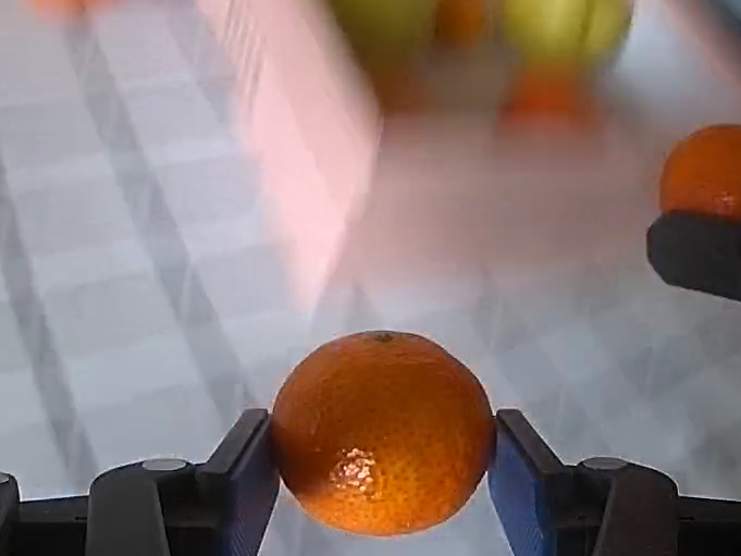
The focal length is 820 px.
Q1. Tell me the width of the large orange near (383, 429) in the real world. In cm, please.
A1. 3.7 centimetres

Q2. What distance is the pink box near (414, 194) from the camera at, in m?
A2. 0.220 metres

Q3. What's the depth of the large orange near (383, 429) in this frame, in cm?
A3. 12.8 centimetres

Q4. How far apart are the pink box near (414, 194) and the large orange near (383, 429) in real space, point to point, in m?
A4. 0.101 metres

